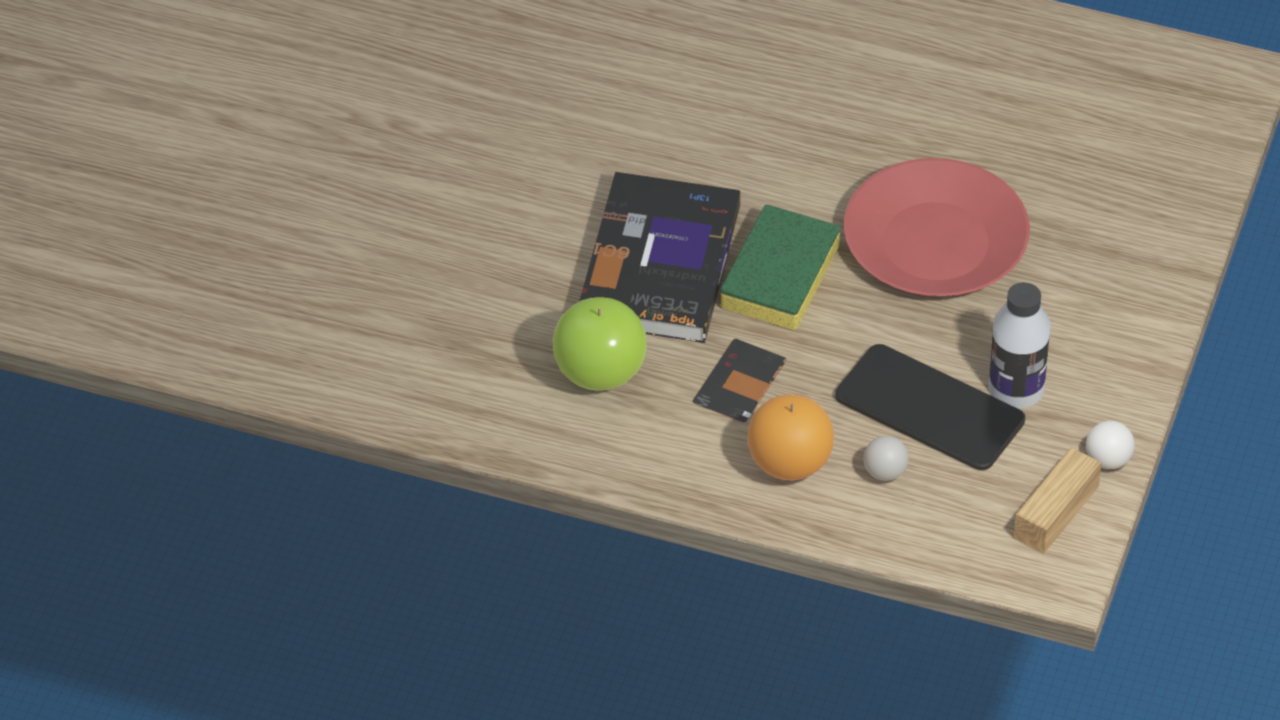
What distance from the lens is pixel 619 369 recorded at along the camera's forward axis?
478.6 centimetres

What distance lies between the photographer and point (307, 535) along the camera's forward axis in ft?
18.17

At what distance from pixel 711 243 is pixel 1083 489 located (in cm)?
43.8

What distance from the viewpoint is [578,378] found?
4.79 metres

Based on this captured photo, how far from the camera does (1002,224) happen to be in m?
4.95

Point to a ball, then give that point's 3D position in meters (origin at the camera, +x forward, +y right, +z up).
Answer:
(1110, 444), at (4.742, 0.414, -0.074)

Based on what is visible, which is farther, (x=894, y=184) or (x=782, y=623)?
(x=782, y=623)

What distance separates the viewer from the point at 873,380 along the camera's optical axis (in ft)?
15.84

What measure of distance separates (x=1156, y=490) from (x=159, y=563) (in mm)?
1031

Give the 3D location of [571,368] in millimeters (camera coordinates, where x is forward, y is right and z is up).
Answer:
(4791, -61, -8)

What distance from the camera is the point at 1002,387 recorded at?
480.4 centimetres

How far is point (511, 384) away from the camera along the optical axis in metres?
4.84

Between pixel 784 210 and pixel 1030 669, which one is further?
pixel 1030 669

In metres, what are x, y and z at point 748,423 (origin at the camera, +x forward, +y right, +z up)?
(4.807, 0.097, -0.057)

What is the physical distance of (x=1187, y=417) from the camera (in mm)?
5643

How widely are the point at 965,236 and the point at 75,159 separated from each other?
0.83 metres

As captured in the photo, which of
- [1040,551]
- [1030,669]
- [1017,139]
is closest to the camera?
[1040,551]

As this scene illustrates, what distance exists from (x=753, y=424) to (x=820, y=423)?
59 mm
